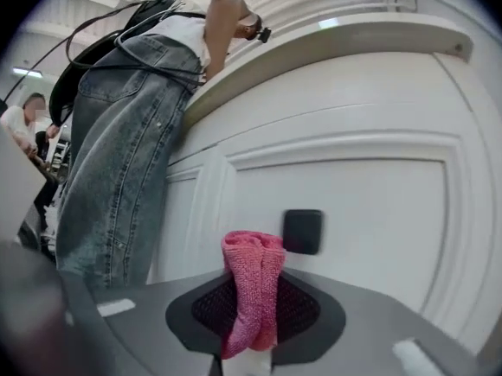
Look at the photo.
I'm curious how wide the knob at 303,230 is. Round it. Answer: about 3 centimetres
depth from camera for the cloth at 253,284
Round it. Answer: about 8 centimetres
